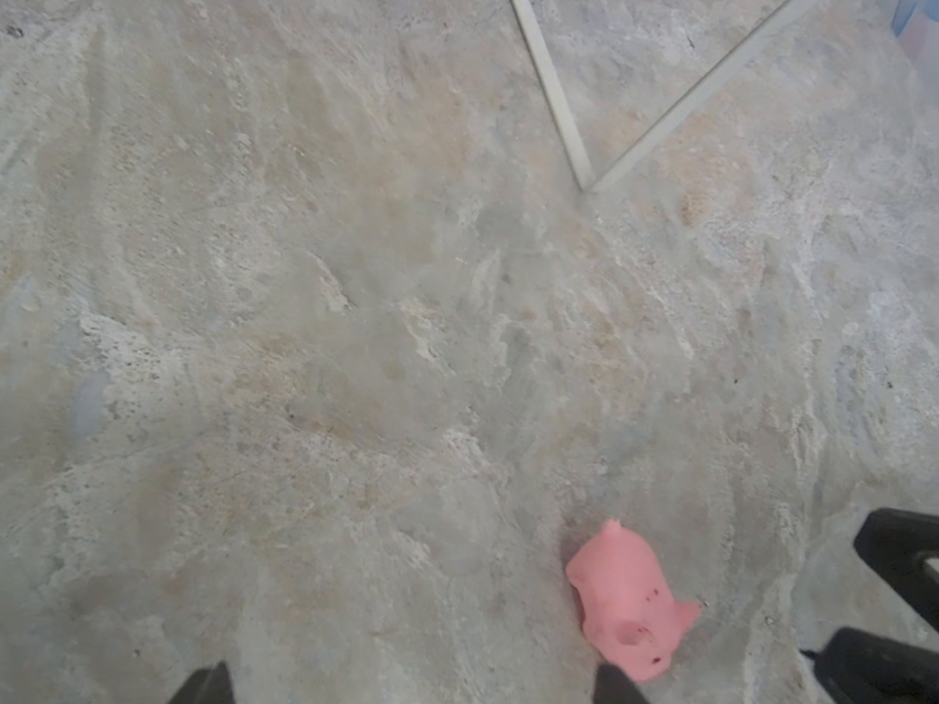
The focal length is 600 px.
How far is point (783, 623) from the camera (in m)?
0.252
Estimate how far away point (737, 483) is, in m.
0.272
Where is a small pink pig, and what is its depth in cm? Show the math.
Pixel: (634, 617)
Opposite edges: (590, 641), (660, 571)
Span in the image = √((660 − 590)² + (641 − 571)²) = 99 px
True span ≈ 3.3 cm
Depth = focal length × true span / span in the image = 600 × 3.3 / 99 = 20.0 cm
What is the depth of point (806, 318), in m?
0.340
